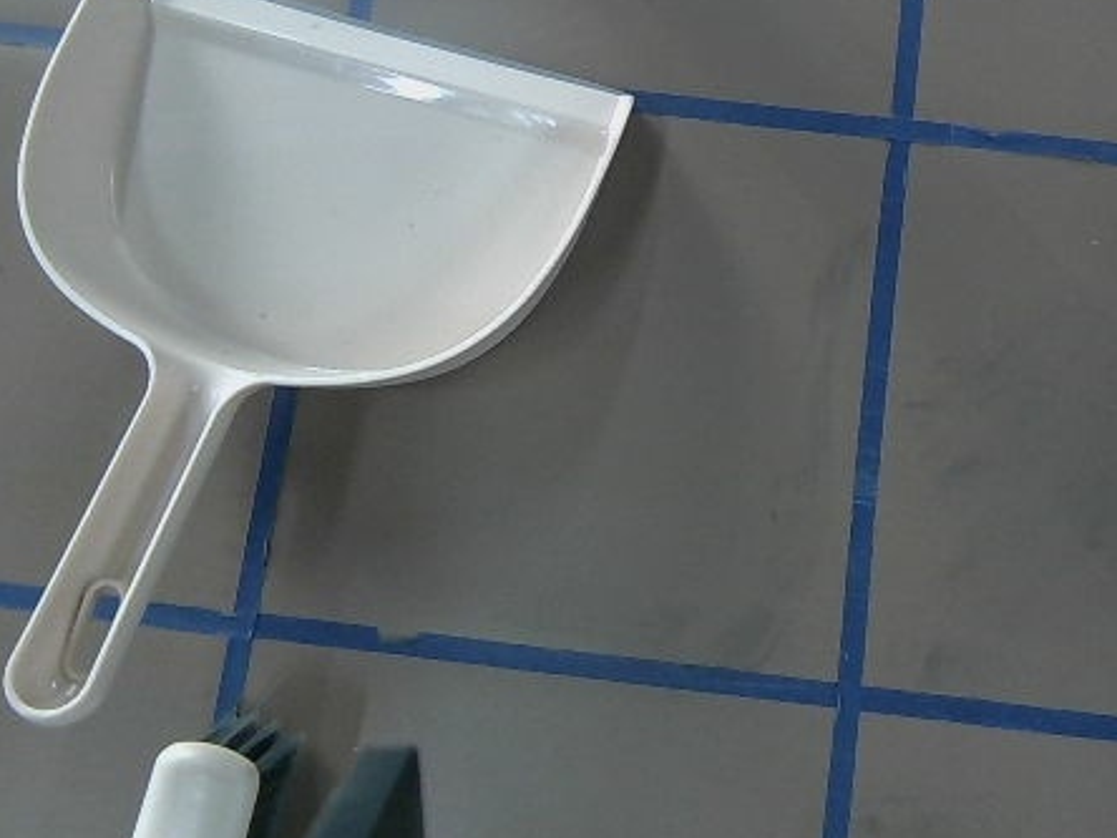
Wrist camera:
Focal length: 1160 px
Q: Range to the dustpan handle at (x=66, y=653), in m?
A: Maybe 0.401 meters.
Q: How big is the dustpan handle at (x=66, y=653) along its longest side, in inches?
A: close to 5.3 inches
